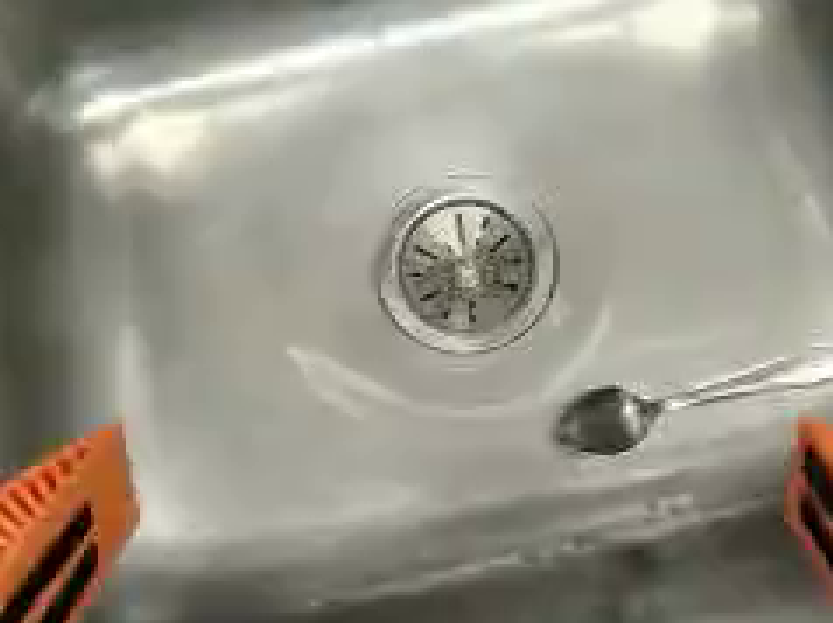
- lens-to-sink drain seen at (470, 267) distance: 516 mm.
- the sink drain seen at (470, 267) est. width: 103 mm.
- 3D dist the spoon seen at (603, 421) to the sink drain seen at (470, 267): 121 mm.
